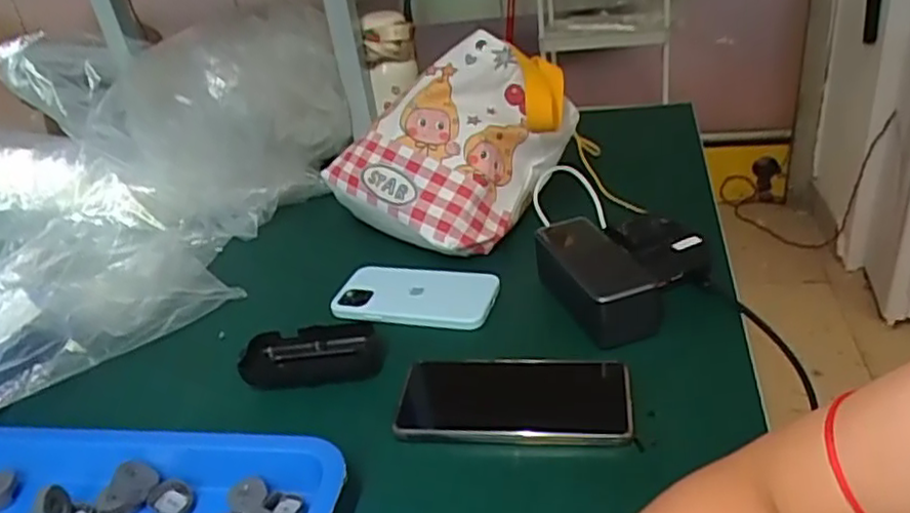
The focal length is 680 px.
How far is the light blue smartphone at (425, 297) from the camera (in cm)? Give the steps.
Opposite edges: (336, 293), (494, 302)
Actual size across the view: about 14.7 cm
Apparent size = sqrt((494 - 336)^2 + (302 - 293)^2) = 158 px
Depth = focal length * actual size / apparent size = 680 * 14.7 / 158 = 63.3 cm
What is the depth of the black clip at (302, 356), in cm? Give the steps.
Opposite edges: (237, 366), (385, 348)
Actual size across the view: about 12.5 cm
Apparent size = sqrt((385 - 237)^2 + (366 - 348)^2) = 149 px
Depth = focal length * actual size / apparent size = 680 * 12.5 / 149 = 57.0 cm
